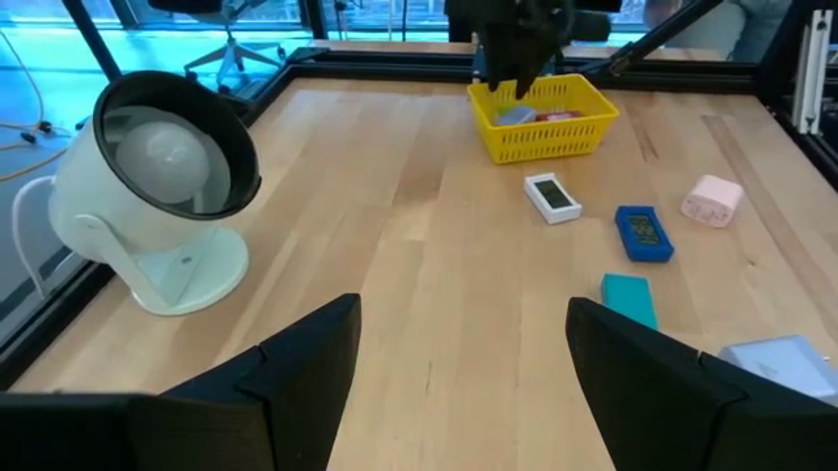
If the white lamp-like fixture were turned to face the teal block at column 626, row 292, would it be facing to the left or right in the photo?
Right.
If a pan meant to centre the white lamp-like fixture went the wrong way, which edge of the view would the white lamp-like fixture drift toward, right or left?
Left.
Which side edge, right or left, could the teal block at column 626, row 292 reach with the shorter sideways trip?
Right.
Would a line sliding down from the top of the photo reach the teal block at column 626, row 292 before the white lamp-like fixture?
No.
